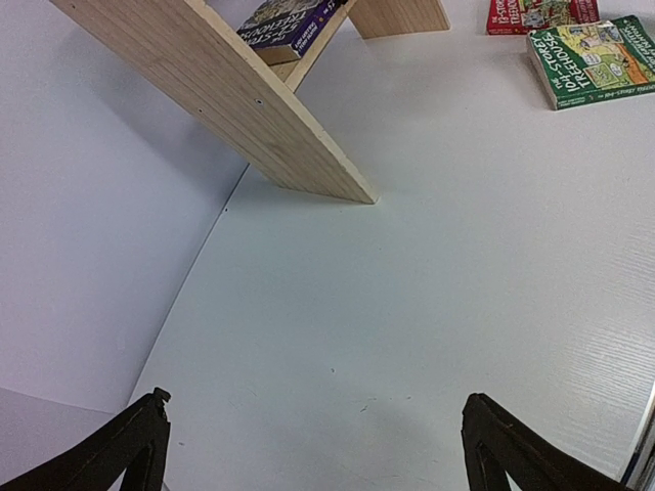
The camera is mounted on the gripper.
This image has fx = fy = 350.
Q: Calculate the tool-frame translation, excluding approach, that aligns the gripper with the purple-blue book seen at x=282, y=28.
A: left by 3.8 centimeters and up by 15.4 centimeters
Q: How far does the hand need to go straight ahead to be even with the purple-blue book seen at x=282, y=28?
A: ~32.8 centimeters
